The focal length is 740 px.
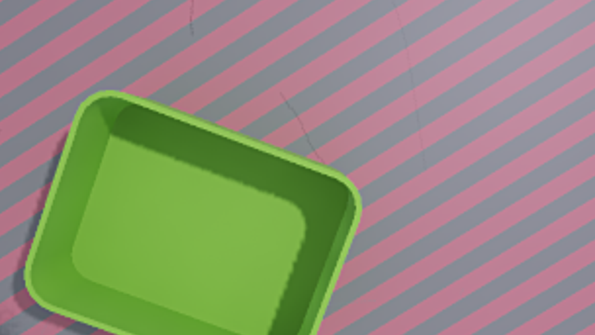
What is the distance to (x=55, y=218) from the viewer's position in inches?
10.94

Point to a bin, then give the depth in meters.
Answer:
[192,238], 0.315 meters

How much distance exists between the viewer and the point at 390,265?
318mm

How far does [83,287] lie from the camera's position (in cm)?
30.4

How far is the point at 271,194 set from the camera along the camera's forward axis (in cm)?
31.4

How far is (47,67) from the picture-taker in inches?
12.46

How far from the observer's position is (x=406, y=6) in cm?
31.4

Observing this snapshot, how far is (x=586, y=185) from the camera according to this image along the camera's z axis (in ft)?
1.036

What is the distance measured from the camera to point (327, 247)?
1.033ft
